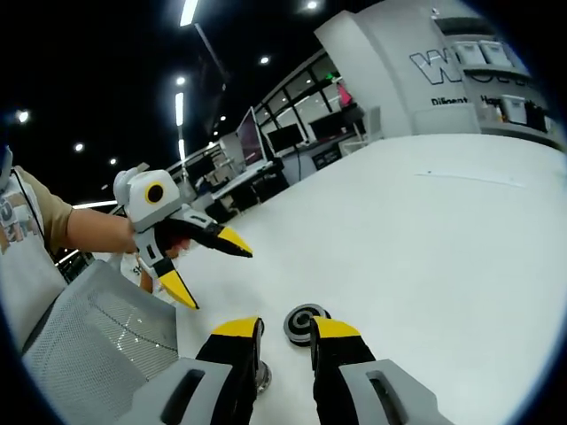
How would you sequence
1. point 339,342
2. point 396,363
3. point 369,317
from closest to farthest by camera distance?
1. point 339,342
2. point 396,363
3. point 369,317

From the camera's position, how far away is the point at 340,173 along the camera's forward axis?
0.594 metres

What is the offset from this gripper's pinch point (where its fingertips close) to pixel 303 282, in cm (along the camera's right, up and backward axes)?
(1.8, -1.0, -10.3)

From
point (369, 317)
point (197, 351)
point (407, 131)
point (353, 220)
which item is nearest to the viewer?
point (369, 317)

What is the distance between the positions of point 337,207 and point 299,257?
0.510 ft

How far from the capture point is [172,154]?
11.814ft

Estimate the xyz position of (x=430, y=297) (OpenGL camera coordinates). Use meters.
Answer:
(0.135, -0.067, -0.127)

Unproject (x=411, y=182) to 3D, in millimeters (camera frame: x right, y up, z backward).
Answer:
(271, 91, -331)

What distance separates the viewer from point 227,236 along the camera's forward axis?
21.5cm

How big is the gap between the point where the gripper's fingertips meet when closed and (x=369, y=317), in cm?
8.0

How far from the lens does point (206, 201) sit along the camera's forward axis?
3.200m

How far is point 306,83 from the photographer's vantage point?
2.749 metres

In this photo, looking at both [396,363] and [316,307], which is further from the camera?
[316,307]

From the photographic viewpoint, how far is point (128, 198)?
16.8cm

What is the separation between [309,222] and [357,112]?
2065 mm

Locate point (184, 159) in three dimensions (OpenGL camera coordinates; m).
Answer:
(-2.462, 1.593, -3.911)

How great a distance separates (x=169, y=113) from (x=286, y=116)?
7.946 ft

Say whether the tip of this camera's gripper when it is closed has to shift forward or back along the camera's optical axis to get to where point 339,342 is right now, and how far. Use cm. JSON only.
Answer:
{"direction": "back", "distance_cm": 5.8}

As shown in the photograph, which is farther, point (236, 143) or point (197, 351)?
point (236, 143)

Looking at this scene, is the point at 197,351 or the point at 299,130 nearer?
the point at 197,351

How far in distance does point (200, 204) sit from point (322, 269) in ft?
11.056

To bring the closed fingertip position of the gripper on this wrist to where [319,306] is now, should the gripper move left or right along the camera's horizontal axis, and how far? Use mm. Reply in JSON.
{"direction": "right", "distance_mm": 27}

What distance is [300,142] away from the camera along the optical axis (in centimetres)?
242.9

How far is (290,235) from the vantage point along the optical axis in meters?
0.359

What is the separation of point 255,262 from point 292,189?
1.301 ft

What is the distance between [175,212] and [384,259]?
0.277m

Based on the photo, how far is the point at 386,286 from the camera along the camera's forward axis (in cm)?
16.6
